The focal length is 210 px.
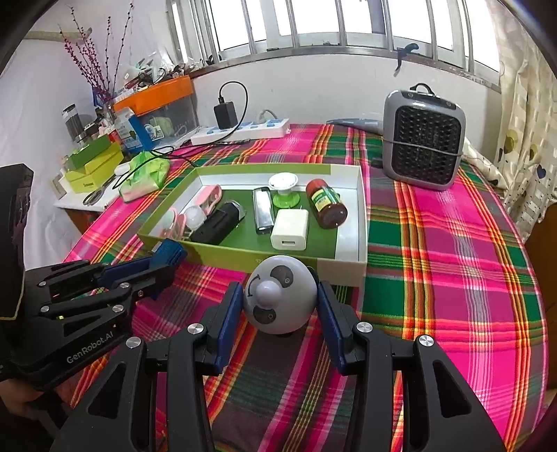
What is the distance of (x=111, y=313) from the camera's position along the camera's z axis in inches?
3.27

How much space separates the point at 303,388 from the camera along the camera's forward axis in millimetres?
121

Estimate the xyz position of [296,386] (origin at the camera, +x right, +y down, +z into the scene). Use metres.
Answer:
(0.013, 0.108, 0.123)

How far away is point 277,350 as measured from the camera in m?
0.144

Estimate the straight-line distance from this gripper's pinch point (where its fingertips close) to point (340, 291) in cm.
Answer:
6.9

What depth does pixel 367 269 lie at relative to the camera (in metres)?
0.182

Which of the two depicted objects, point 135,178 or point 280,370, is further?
point 135,178

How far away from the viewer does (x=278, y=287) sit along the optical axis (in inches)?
4.28

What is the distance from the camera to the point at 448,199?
0.766 feet

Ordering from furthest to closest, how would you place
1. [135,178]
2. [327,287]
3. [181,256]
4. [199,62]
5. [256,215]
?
1. [199,62]
2. [135,178]
3. [256,215]
4. [181,256]
5. [327,287]

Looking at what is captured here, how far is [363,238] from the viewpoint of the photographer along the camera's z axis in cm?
17.1

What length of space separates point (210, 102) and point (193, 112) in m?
0.078

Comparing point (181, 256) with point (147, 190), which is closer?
point (181, 256)

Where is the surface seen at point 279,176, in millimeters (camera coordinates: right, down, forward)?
(3, -68, 250)

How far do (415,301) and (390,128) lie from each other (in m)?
0.211

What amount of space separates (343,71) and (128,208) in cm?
64.6

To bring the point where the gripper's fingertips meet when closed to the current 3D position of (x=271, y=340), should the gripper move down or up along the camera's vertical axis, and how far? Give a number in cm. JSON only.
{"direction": "down", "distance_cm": 4.6}

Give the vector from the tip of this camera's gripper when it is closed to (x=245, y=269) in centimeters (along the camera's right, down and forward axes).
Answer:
(-3.0, -0.4, 6.4)

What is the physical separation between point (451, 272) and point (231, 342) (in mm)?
206

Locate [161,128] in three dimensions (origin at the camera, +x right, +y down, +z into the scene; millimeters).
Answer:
(-384, -348, 574)

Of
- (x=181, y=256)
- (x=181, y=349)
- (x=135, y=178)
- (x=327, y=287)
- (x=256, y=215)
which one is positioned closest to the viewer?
(x=181, y=349)

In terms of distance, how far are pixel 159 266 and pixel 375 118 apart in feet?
2.185

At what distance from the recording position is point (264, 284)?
0.109m

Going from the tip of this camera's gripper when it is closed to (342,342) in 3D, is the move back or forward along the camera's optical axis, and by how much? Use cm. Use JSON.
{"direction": "back", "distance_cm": 5.8}

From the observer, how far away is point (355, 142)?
0.389m

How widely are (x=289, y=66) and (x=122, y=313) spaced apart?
0.695m

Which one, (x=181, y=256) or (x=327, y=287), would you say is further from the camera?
(x=181, y=256)
